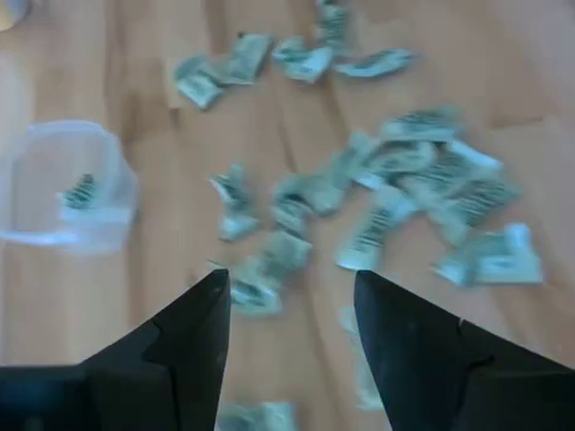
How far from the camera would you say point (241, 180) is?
0.898 feet

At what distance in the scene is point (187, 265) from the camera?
0.256 m

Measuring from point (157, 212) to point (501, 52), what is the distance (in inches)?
10.84

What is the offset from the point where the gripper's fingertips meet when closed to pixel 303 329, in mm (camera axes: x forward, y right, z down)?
(120, 7, 47)

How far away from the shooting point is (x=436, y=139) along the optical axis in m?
0.258

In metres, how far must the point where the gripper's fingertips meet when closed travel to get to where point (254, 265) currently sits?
0.129

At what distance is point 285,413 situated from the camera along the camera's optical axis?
0.685ft

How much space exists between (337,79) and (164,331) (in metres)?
0.273

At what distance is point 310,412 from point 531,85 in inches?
10.18

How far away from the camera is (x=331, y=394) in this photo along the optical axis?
0.214 metres

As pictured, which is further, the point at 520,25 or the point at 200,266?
the point at 520,25

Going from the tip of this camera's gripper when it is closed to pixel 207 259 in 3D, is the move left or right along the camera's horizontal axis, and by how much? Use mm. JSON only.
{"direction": "left", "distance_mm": 55}

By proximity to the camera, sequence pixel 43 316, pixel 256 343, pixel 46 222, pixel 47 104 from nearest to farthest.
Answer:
pixel 256 343 < pixel 43 316 < pixel 46 222 < pixel 47 104

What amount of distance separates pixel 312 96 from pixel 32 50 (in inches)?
11.59

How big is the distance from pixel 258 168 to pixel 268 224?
0.150ft

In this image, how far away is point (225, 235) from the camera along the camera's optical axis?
0.841 ft

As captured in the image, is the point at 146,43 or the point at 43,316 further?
the point at 146,43

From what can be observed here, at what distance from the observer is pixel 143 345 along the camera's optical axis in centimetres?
6.2

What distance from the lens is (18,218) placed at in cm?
29.1

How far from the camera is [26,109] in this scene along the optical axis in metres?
0.339

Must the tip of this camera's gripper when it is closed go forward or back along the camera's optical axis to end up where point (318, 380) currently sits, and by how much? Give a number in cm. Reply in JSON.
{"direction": "forward", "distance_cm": 10.8}

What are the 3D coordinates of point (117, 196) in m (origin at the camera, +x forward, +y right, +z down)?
(0.261, -0.118, -0.013)

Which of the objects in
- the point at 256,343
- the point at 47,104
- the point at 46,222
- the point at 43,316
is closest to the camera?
the point at 256,343

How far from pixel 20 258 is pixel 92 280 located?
2.69 inches

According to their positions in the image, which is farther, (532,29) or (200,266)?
(532,29)

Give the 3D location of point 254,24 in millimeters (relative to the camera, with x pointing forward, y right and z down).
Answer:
(340, -29, -168)

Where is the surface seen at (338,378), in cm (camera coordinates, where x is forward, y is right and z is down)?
(21.7, 2.8, 9.1)
